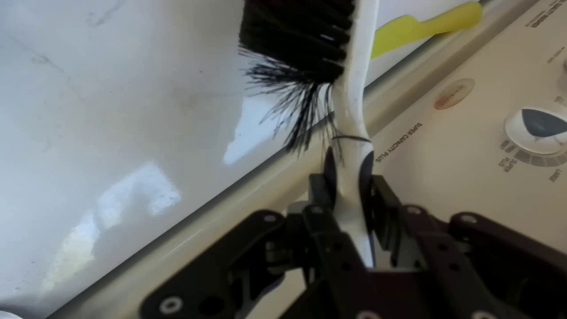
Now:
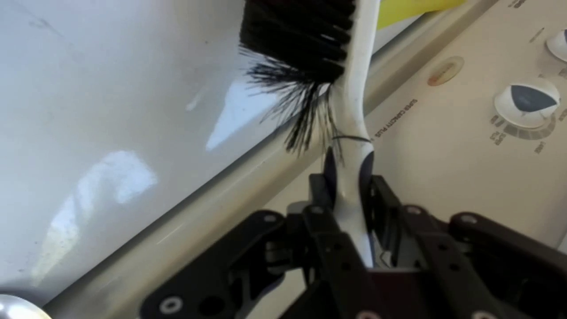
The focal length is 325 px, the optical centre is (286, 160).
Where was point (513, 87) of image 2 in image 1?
[524, 111]
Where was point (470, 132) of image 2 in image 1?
[477, 158]
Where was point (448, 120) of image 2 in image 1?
[454, 145]
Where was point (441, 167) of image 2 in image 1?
[444, 195]
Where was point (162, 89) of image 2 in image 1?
[157, 117]
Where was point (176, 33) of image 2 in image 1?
[171, 63]
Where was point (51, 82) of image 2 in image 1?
[50, 112]
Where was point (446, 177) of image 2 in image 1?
[449, 205]
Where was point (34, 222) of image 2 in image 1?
[32, 242]
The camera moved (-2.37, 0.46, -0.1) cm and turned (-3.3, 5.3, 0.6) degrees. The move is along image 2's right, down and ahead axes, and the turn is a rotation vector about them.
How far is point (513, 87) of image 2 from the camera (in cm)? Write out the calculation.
In image 1: (524, 111)
Lens distortion: small
With the camera's turn undone = (524, 111) rotated by (3.3, -5.3, -0.6) degrees = (482, 93)
Shift in x = 482 - 513 = -31 px
Pixels from centre = 482 - 286 = 196 px
Depth = (focal length * move right - pixels from centre * move ahead) / shift = (325 * (-2.37) - 196 * (-0.1)) / (-31) = (-770.25 - (-19.6)) / (-31) = -750.65 / (-31) = 24.2 cm
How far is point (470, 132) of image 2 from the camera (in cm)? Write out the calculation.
In image 1: (477, 158)
Lens distortion: small
With the camera's turn undone = (477, 158) rotated by (3.3, -5.3, -0.6) degrees = (439, 138)
Shift in x = 439 - 470 = -31 px
Pixels from centre = 439 - 286 = 153 px
Depth = (focal length * move right - pixels from centre * move ahead) / shift = (325 * (-2.37) - 153 * (-0.1)) / (-31) = (-770.25 - (-15.3)) / (-31) = -754.95 / (-31) = 24.4 cm
